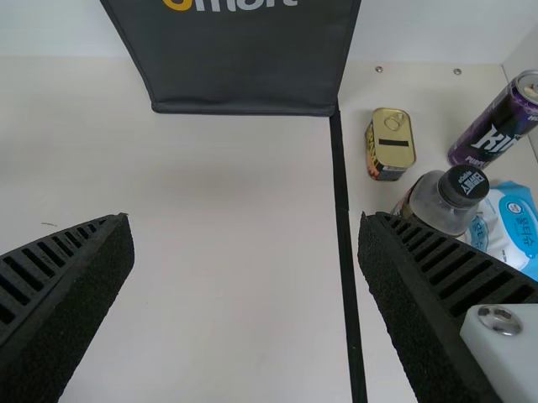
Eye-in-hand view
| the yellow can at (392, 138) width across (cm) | 6.7 |
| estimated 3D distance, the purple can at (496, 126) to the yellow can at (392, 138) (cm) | 12.7 |
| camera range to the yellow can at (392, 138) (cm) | 47.4 |
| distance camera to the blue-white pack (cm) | 41.3 |
